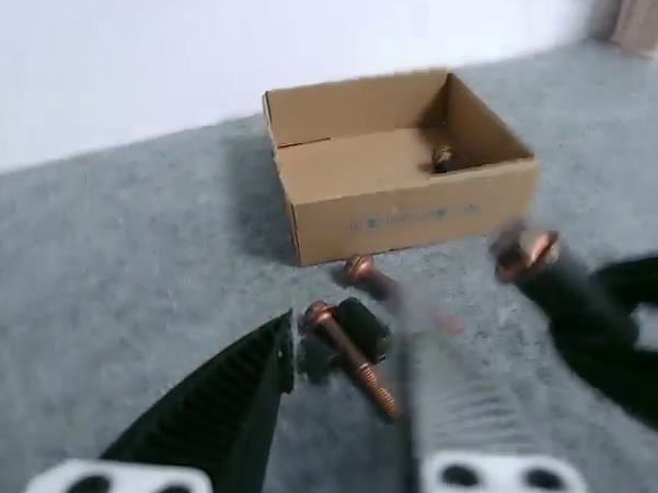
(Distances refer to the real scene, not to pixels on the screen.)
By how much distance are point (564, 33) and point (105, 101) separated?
481 millimetres

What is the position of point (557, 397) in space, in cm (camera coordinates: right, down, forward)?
(10.3, 6.8, 22.4)

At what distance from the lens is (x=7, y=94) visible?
1.250ft

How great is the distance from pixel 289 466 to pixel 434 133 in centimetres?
29.4

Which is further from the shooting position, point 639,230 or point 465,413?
point 639,230

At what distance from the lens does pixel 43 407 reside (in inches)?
9.36

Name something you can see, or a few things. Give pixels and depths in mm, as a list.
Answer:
- white wall [138,53]: 401 mm

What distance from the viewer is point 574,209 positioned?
12.81 inches

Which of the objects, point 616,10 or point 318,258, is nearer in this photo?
point 318,258

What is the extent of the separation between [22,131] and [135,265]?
0.612 feet

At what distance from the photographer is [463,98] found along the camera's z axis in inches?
15.06

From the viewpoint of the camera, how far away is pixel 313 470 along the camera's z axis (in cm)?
20.7

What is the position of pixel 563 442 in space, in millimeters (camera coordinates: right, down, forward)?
(98, 82, 209)

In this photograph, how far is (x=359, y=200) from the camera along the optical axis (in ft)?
0.900

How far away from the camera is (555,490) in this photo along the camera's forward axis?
2.86 inches

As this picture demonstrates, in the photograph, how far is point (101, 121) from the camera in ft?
1.374

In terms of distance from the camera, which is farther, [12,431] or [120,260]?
[120,260]

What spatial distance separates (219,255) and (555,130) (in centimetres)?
28.8
